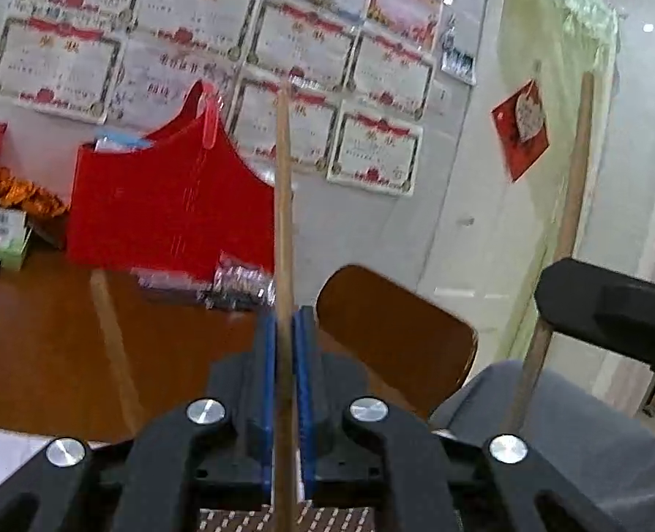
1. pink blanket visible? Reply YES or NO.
NO.
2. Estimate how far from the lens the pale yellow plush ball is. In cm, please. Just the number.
Not in frame.
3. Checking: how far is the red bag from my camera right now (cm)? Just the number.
74.7
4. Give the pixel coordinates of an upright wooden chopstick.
(285, 196)
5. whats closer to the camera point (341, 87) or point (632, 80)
point (341, 87)
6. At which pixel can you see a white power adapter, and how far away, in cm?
Not found.
